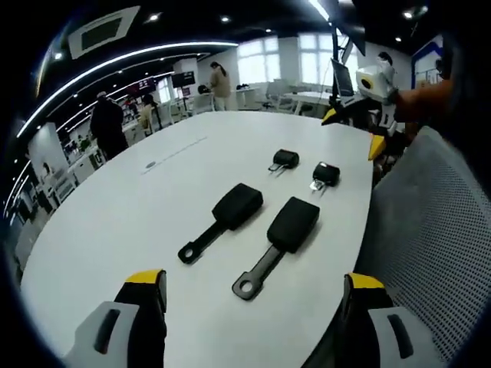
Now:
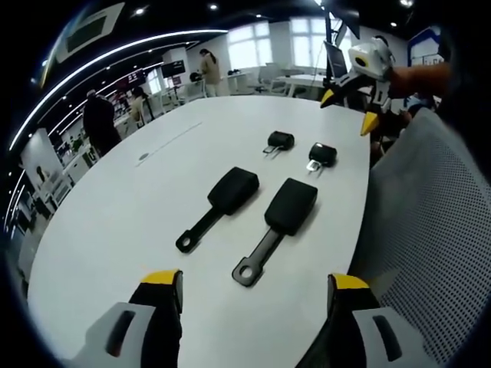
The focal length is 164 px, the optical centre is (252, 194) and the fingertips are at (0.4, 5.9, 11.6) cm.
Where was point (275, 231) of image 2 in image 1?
[277, 248]
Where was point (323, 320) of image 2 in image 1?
[320, 335]
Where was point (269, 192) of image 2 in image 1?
[273, 210]
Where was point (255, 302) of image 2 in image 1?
[253, 316]
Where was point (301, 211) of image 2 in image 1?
[303, 230]
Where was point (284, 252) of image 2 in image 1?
[284, 269]
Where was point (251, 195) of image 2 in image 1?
[254, 211]
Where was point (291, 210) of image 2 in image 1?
[293, 228]
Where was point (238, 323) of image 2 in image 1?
[235, 334]
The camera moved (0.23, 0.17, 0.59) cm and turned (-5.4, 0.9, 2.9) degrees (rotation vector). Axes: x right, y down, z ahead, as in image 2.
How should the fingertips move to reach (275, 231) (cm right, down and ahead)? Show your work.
Same point in image 1: (277, 248)
Lens distortion: small
With the camera's turn undone = (277, 248) rotated by (5.4, -0.9, -2.9) degrees = (276, 230)
Disparity in x = 276 − 275 = 1 px, too small to triangulate
Depth by eye ≈ 20.8 cm
Right of the camera = (x − centre x) × depth / focal length = (275 − 252) × 20.8 / 164 = 2.9 cm
Down from the camera = (y − centre y) × depth / focal length = (231 − 194) × 20.8 / 164 = 4.7 cm
From the fingertips = (right, down, depth) − fingertips = (2.9, 4.7, 20.8) − (0.4, 5.9, 11.6) = (2.5, -1.2, 9.2) cm
Would closing now pinch that exact spot? no
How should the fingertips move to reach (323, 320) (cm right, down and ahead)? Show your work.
Same point in image 1: (320, 335)
Lens distortion: too large to triangulate
Depth by eye ≈ 12.7 cm
Right of the camera ≈ 7.8 cm
Down from the camera ≈ 13.8 cm
From the fingertips = (right, down, depth) − fingertips = (7.8, 13.8, 12.7) − (0.4, 5.9, 11.6) = (7.4, 7.9, 1.1) cm
Would closing now pinch that exact spot? no
